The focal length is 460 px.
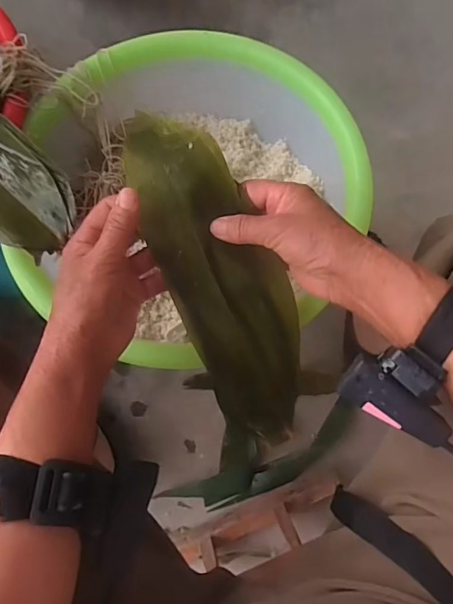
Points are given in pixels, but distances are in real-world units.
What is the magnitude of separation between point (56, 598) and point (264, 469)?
1.710 ft

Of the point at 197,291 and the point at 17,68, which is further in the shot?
the point at 17,68

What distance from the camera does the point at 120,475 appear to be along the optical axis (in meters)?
0.303

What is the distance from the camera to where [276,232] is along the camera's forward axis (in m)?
0.330

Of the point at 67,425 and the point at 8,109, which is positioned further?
the point at 8,109

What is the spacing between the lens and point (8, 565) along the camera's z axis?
24.3 centimetres

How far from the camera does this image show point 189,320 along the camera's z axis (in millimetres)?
393

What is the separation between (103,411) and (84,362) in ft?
1.635

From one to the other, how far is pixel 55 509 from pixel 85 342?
103mm

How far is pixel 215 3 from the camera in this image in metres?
1.067

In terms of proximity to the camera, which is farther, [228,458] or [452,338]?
[228,458]

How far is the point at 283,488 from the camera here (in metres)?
0.730

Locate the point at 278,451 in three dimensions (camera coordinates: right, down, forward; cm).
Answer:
(8.7, 25.0, 76.1)

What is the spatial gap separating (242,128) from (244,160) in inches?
2.00

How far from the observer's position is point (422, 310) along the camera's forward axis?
0.288m

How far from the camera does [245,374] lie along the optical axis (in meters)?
0.412

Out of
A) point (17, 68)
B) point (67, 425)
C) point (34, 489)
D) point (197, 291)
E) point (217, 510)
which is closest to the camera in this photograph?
point (34, 489)

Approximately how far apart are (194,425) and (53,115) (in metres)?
0.513

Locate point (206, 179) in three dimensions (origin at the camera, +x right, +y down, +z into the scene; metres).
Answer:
(-0.016, -0.096, 0.357)

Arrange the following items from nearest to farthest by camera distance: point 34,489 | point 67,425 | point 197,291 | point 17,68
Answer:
point 34,489 < point 67,425 < point 197,291 < point 17,68

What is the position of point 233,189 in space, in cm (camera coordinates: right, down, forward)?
(0.6, -9.0, 36.3)

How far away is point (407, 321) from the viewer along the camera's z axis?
0.965ft

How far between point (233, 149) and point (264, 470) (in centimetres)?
50.2
